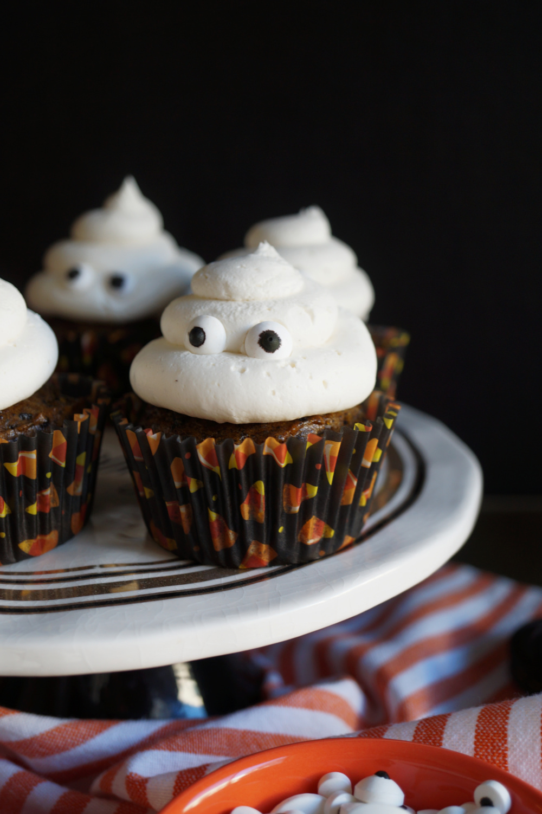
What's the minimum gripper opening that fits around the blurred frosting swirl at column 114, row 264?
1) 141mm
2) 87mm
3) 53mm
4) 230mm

3) 53mm

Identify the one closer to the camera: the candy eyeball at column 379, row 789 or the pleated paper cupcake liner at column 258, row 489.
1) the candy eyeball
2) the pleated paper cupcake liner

1) the candy eyeball

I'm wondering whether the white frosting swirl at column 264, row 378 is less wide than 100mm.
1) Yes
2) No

1) Yes

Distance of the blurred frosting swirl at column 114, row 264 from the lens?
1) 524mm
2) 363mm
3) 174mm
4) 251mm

2) 363mm

